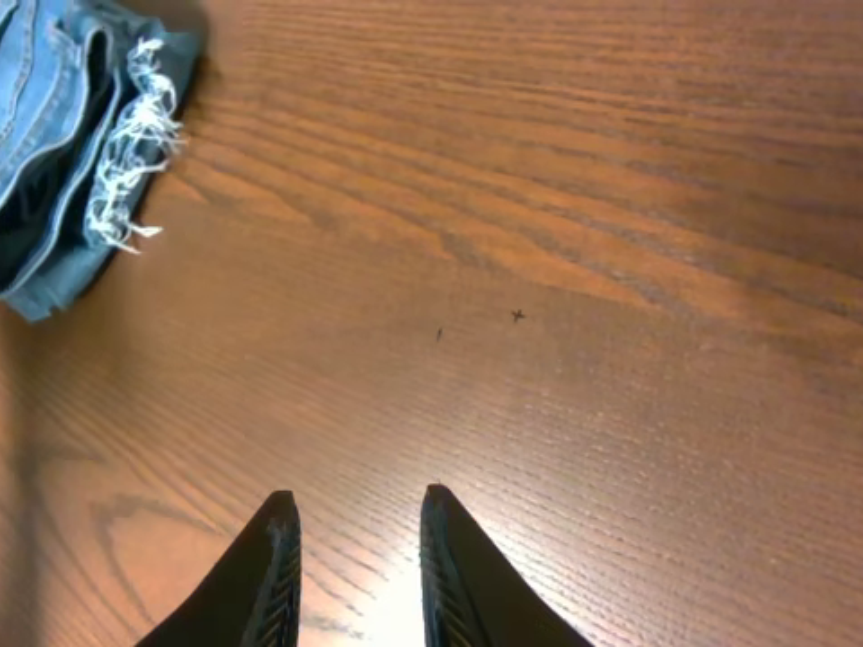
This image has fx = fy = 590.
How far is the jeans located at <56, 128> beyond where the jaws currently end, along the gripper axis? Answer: 302 millimetres.
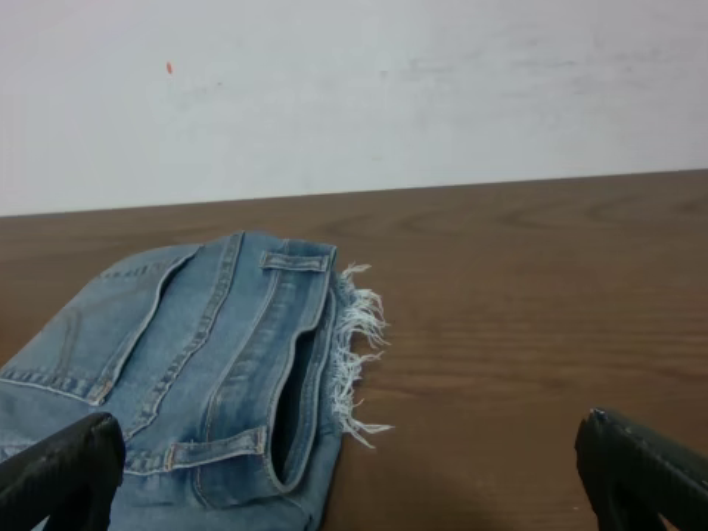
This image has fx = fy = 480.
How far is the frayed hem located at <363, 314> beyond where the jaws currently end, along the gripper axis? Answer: 225 millimetres.
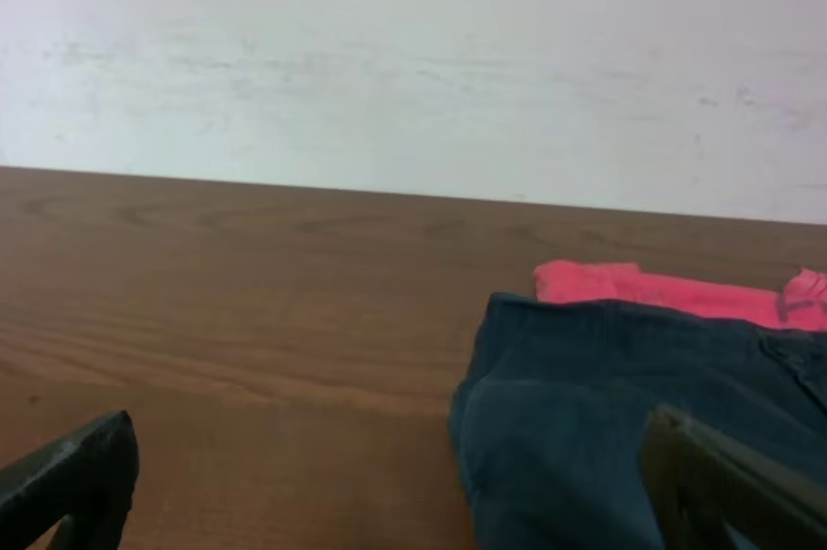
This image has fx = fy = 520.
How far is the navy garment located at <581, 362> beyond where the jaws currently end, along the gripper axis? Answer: 202 millimetres.
